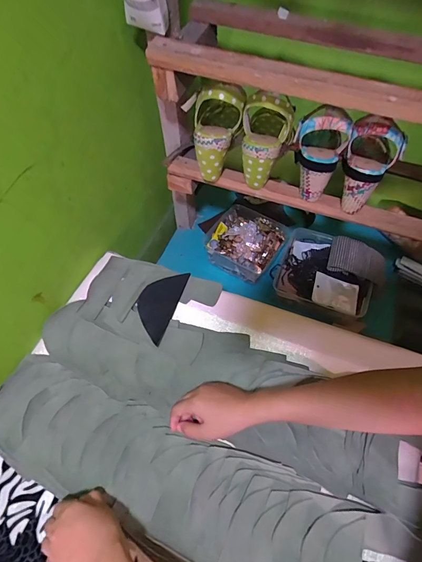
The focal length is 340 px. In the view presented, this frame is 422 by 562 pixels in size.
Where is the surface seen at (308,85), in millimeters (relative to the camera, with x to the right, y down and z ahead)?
(129, -259, 441)

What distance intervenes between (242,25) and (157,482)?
2.310ft

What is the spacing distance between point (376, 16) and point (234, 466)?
83.2cm

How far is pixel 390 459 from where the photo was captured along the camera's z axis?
461 millimetres

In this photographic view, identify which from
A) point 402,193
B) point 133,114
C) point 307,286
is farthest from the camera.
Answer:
point 402,193

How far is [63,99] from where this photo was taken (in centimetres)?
47.2

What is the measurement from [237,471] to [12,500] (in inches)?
11.41

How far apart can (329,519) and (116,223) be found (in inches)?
23.71

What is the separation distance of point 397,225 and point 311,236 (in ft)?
0.837

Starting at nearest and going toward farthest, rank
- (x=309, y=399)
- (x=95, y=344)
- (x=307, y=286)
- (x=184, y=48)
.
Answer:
(x=309, y=399) < (x=184, y=48) < (x=95, y=344) < (x=307, y=286)

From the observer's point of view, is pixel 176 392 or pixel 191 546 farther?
pixel 176 392

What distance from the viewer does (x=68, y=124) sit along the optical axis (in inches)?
19.43

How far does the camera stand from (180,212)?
33.19 inches

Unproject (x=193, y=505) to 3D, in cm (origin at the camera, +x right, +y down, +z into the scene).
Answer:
(-2.2, 28.5, 42.7)

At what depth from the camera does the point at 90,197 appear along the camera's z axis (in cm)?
60.0

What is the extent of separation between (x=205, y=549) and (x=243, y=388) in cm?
20.3

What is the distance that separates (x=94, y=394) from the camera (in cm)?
51.3

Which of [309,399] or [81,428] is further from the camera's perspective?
[81,428]

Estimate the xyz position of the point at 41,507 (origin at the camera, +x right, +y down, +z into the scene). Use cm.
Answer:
(-21.3, 28.7, 43.9)

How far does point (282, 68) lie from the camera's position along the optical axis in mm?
443

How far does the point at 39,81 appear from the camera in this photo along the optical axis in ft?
1.395

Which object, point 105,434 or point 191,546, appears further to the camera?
point 105,434

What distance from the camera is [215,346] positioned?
1.835 ft
